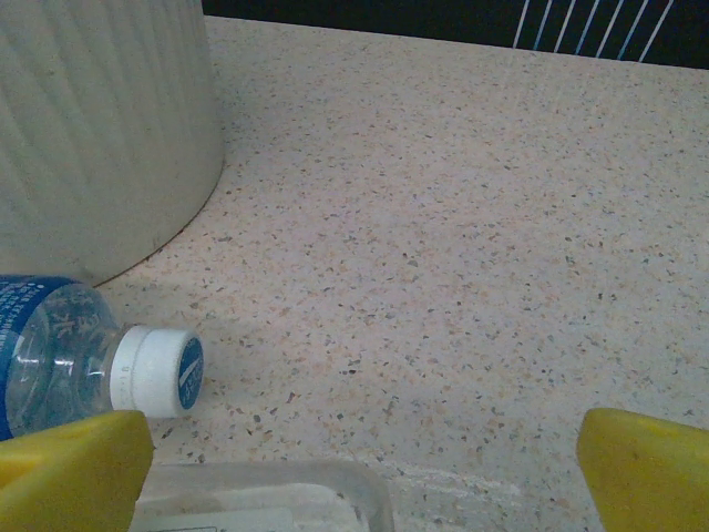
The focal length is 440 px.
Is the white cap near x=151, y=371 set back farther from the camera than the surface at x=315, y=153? no
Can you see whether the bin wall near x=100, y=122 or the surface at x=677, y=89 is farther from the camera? the surface at x=677, y=89
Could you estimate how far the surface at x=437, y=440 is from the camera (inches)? around 6.6 in
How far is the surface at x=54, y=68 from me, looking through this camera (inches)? around 5.7 in
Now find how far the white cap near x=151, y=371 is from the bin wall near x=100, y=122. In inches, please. around 4.0 in
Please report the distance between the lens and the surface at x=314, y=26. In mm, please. around 419 mm
